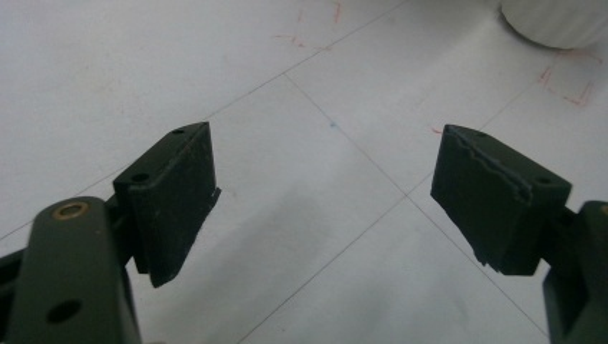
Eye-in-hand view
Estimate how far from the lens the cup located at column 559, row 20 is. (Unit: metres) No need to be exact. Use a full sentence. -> From the lens, the cup located at column 559, row 20 is about 0.17 metres away.
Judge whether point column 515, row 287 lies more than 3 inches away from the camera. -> yes
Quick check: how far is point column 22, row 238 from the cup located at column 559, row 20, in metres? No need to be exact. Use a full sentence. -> The estimated distance from the cup located at column 559, row 20 to point column 22, row 238 is 0.28 metres.
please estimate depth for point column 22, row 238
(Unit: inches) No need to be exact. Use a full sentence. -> From where the picture was taken, point column 22, row 238 is about 5 inches away.
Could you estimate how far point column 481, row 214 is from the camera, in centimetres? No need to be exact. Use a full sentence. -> Point column 481, row 214 sits 8 centimetres from the camera.
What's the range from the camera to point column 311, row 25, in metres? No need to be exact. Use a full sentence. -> The depth of point column 311, row 25 is 0.19 metres.
